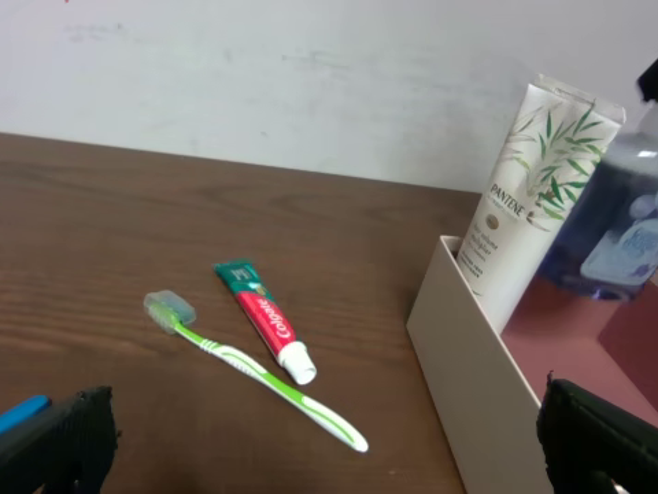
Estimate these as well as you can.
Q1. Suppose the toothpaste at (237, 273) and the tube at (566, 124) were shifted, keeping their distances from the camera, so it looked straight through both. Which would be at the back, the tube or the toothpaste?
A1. The toothpaste.

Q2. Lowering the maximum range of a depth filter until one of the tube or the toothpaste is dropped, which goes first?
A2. The toothpaste.

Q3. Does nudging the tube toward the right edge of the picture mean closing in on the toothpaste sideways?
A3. No.

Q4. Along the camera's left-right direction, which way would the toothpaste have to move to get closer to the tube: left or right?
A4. Right.

